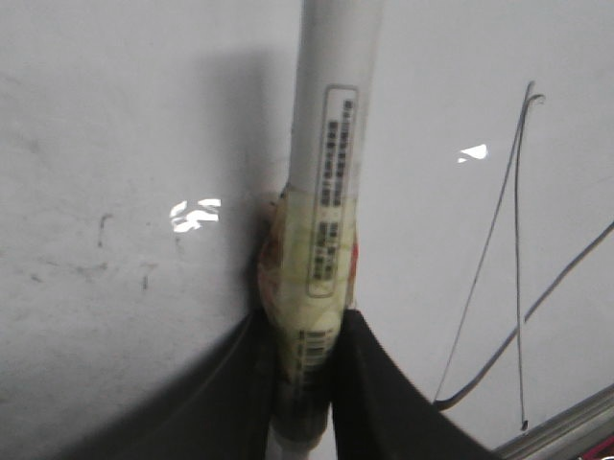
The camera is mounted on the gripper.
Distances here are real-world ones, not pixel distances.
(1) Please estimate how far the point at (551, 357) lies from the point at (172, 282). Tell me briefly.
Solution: Around 140 mm, point to point.
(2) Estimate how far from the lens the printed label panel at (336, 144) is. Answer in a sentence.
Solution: It's about 78 mm away.
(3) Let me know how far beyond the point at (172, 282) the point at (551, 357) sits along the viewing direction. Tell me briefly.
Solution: About 66 mm further away.
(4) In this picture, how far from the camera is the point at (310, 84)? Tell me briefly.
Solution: Roughly 76 mm.
